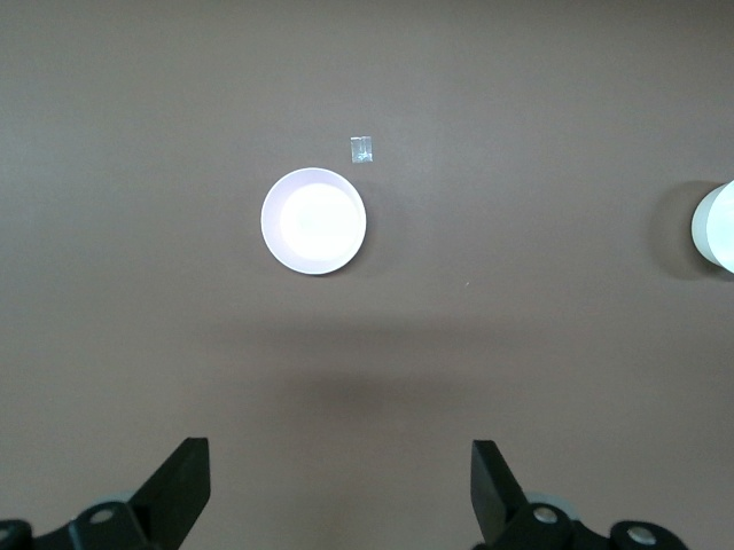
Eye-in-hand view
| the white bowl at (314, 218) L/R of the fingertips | left |
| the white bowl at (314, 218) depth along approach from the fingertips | 15.4 inches |
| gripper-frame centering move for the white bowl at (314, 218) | left: 2.3 inches, up: 4.1 inches |
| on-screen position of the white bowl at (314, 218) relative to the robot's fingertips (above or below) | above |
